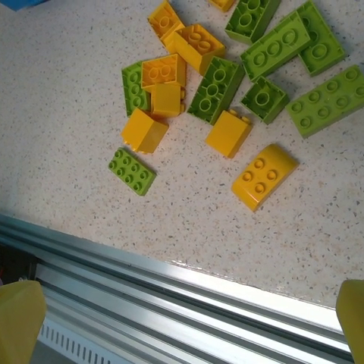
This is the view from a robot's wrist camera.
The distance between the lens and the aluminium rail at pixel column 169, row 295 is 34.3 cm.
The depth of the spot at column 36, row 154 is 46.9 cm.
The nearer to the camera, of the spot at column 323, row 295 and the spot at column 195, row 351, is the spot at column 323, row 295.
